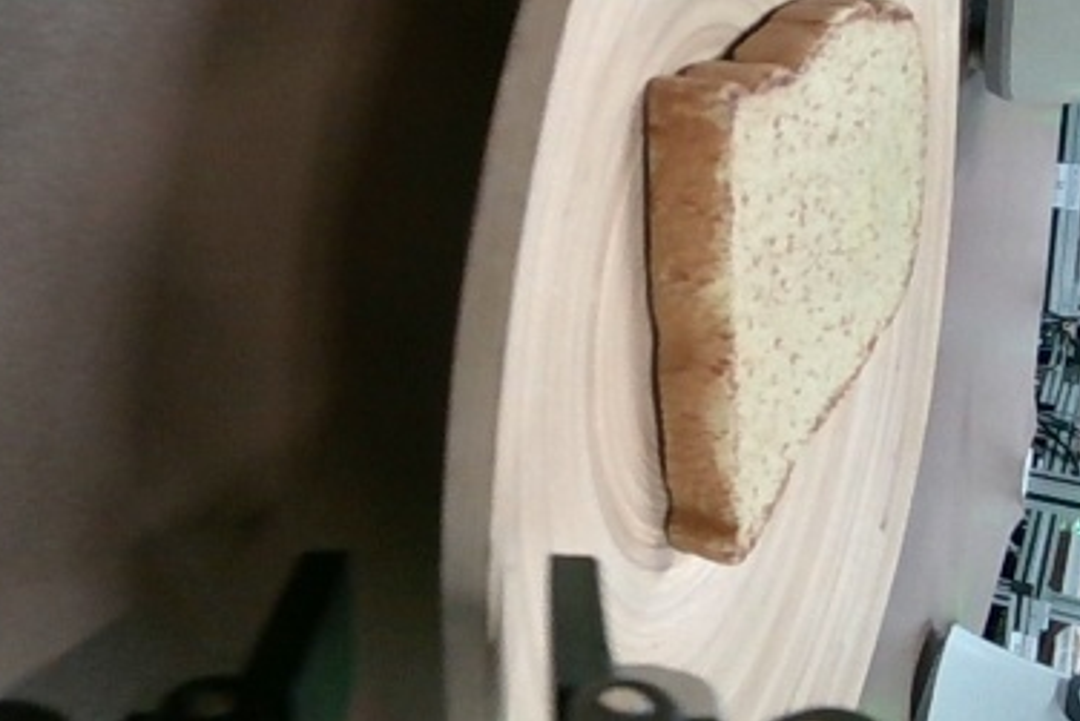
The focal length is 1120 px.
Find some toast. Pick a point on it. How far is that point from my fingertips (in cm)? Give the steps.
Where the fingertips would meet: at (447, 660), depth ≈ 16.4 cm
Toast: at (797, 259), depth ≈ 26.8 cm
Ahead = object depth − fingertip depth = 26.8 − 16.4 = 10.4 cm
Right of the fingertips ≈ 7.8 cm
Down from the fingertips ≈ -5.7 cm
Straight-line distance = √(ahead² + right² + down²) = √(10.4² + 7.8² + (-5.7)²) = 14.2 cm
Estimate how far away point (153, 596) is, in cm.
14.6
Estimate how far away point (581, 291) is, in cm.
20.5
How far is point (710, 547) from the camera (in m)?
0.259
